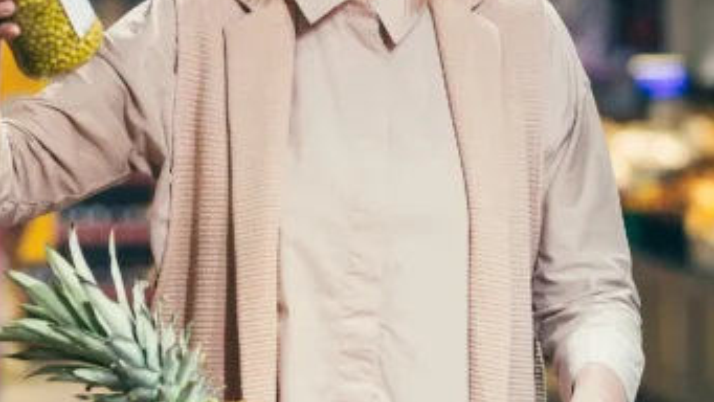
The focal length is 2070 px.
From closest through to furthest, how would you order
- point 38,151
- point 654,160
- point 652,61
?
point 38,151
point 654,160
point 652,61

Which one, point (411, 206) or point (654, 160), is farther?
point (654, 160)

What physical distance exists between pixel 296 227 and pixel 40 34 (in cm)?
45

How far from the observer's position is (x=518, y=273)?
2365 millimetres

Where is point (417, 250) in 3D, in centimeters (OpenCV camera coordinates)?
(7, 5, 230)

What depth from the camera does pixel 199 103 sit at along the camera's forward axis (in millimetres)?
2345

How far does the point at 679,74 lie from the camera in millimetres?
14665

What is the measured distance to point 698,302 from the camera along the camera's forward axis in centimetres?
932

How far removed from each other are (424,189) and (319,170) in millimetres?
119

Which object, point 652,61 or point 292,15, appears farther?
point 652,61

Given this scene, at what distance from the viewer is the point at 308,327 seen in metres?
2.30

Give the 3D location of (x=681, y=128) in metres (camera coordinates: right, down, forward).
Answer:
(1.96, -0.44, 12.54)

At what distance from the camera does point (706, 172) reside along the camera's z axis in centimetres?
1106

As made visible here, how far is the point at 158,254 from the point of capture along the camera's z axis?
2430mm

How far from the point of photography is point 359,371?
2.31 metres

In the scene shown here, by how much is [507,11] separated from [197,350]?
66 centimetres

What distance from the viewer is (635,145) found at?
1265 cm

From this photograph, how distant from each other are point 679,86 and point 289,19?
12467 mm

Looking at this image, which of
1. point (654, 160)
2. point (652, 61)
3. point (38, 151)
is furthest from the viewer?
point (652, 61)

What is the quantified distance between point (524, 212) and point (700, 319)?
7.06 meters

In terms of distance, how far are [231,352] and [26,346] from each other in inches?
14.3

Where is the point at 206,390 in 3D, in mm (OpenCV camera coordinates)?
(-146, 184, 2012)

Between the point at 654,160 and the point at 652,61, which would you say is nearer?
the point at 654,160
